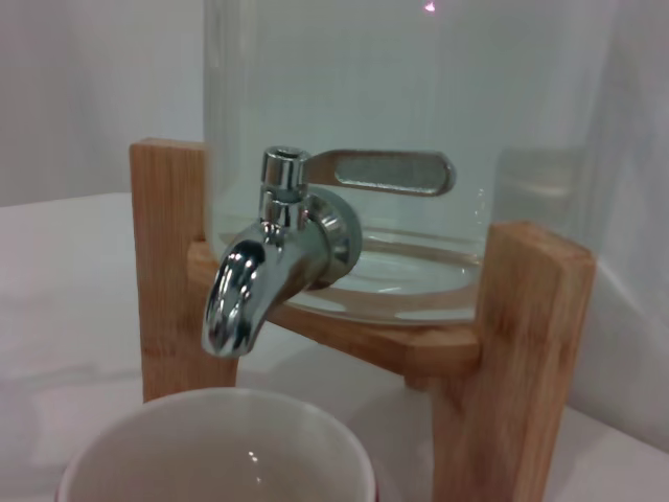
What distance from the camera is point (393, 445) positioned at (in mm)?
324

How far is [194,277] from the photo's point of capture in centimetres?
26.2

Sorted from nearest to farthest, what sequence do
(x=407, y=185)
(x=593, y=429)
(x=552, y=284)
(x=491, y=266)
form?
(x=407, y=185) < (x=552, y=284) < (x=491, y=266) < (x=593, y=429)

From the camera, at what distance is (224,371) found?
30.6 cm

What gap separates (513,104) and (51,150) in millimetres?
759

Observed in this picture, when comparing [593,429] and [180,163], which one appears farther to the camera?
[593,429]

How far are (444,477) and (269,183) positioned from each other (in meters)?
0.139

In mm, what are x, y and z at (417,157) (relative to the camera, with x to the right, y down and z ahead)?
(19, -24, 157)

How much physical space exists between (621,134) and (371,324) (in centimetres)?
18.7

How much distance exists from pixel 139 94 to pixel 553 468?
1.744 ft

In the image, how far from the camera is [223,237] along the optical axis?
24.0 cm

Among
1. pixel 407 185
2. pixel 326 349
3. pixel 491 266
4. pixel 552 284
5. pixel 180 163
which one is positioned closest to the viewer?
pixel 407 185

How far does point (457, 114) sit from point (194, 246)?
0.441ft

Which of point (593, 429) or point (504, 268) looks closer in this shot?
point (504, 268)

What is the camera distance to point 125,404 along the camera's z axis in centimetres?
33.9

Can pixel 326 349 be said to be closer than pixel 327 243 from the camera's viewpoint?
No

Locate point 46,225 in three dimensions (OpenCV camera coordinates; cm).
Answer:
(-27.1, -2.6, 58.6)

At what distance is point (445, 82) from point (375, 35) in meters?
0.025

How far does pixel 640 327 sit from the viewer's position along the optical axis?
33.8cm

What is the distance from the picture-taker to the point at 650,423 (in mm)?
346

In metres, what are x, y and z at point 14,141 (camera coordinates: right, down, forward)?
(-0.450, -0.154, 0.877)

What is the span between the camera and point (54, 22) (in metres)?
0.733

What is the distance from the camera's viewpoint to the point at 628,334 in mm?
344
